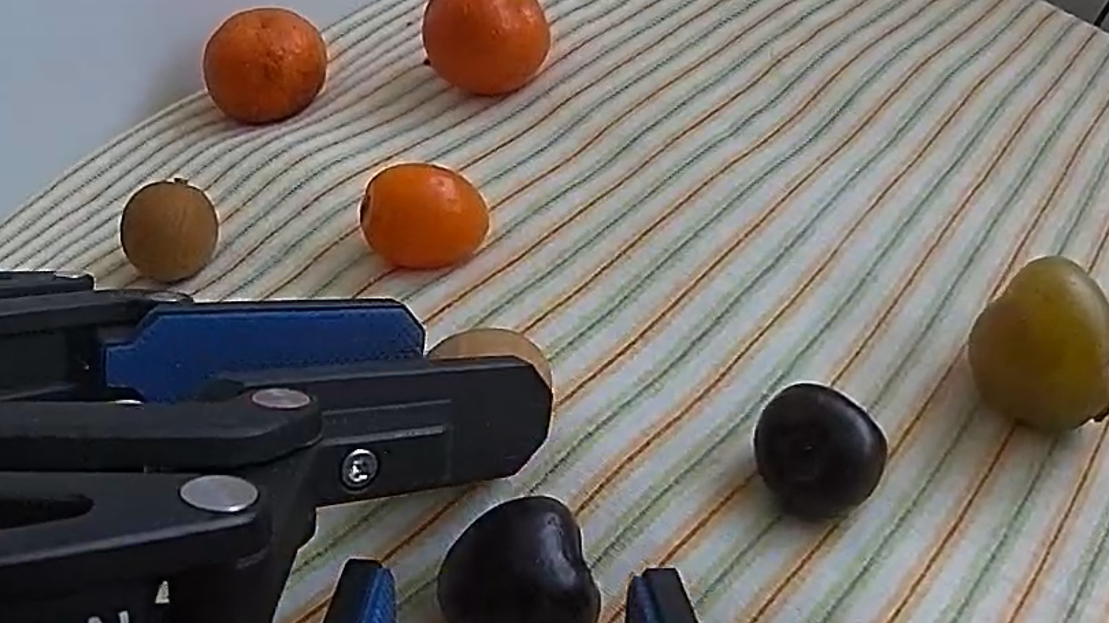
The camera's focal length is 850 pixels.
Which vertical edge of the picture, right or left, is nearest to the striped cloth at (786, 144)? Right
Is it untrue that the yellow-green fruit at (1045, 342) is not right of the small glossy orange fruit at (422, 218)? Yes
If the picture loses rows of pixels from its top, does the small glossy orange fruit at (422, 218) outlast the yellow-green fruit at (1045, 342)? No
If a divider were set up midway between the yellow-green fruit at (1045, 342) and the small glossy orange fruit at (422, 218), which compartment would the small glossy orange fruit at (422, 218) end up in, from the camera's view: left or right? Left
If you convert top-origin pixel y to y-up coordinates using y' = height - y, which has the larger y', the small glossy orange fruit at (422, 218) or the yellow-green fruit at (1045, 342)? The small glossy orange fruit
